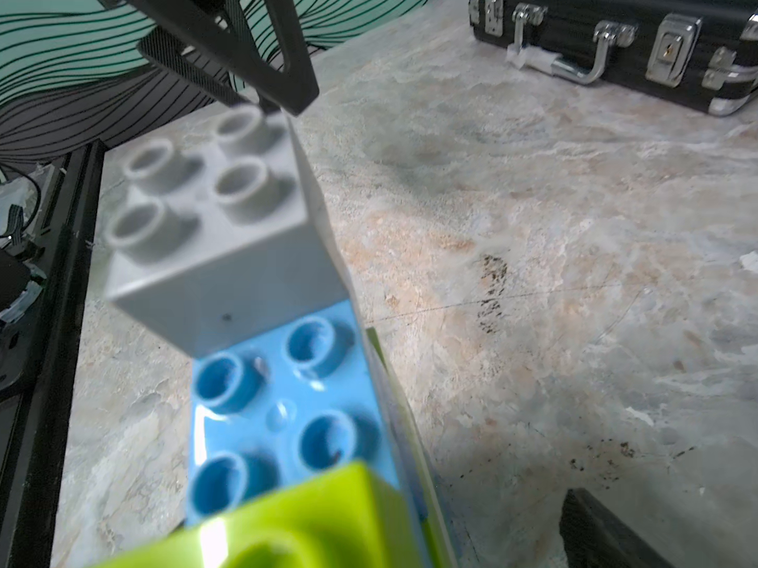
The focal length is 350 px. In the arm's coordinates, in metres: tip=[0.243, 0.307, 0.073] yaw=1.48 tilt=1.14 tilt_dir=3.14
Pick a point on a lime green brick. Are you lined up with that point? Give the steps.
Lime green brick: pixel (229, 562)
Going straight down, the gripper lands at: (395, 509)
Error right in the picture: about -0.005 m
Error up in the picture: about -0.016 m
Picture right, in the arm's axes = (cos(yaw), sin(yaw)) = (cos(1.48), sin(1.48)) = (0.091, 0.996)
Picture up, in the arm's axes = (-sin(yaw), cos(yaw)) = (-0.996, 0.091)
Move = error right * picture right + error up * picture up = -0.005 * (0.091, 0.996) + (-0.016) * (-0.996, 0.091) = (0.015, -0.006) m
New position = tip + move = (0.243, 0.307) + (0.015, -0.006) = (0.258, 0.301) m
Length of the move = sqrt(0.015^2 + (-0.006)^2) = 0.016 m
Lined up (within 0.02 m)? 0.016 < 0.02, so yes
